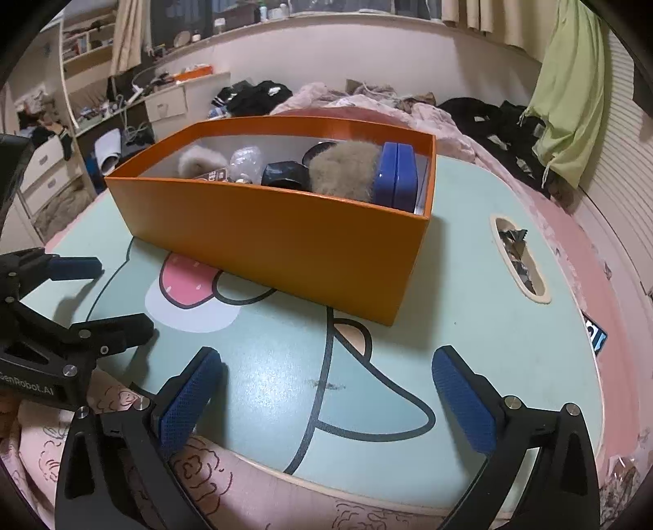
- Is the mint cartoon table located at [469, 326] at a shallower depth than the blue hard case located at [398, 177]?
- no
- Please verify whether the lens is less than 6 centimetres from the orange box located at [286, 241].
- no
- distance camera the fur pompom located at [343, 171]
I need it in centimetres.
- roughly 13.5 centimetres
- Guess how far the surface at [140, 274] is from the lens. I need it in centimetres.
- roughly 15.4 centimetres
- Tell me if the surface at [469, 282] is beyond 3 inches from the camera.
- yes
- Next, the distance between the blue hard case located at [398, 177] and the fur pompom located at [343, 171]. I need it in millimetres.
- roughly 42 millimetres
